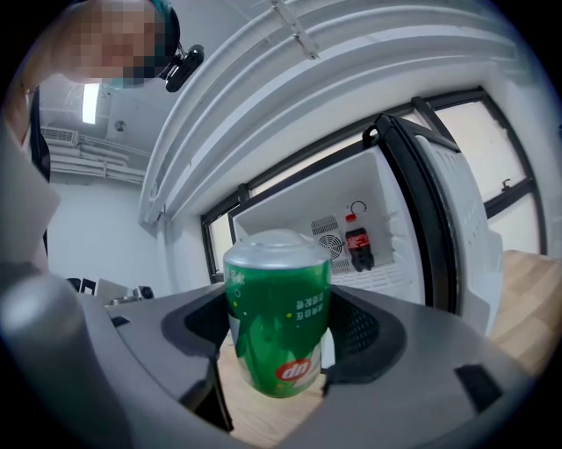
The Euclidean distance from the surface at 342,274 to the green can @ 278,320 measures 14.2 in.
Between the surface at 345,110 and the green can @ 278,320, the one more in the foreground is the green can @ 278,320.
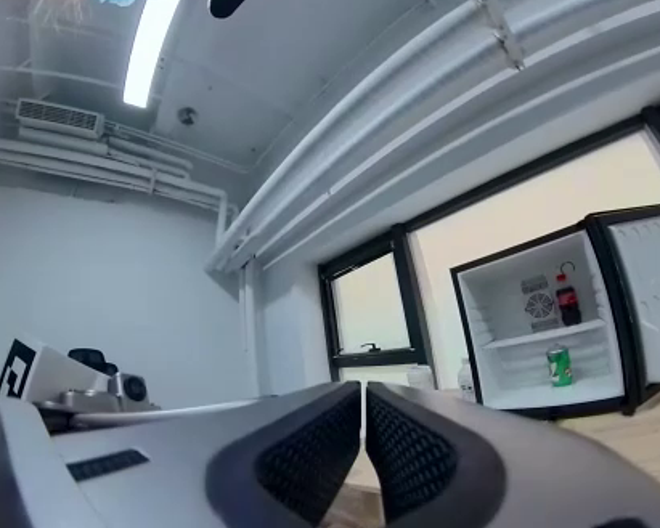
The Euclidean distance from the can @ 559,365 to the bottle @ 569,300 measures 7.5 in.
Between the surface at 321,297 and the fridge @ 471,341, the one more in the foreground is the fridge @ 471,341.
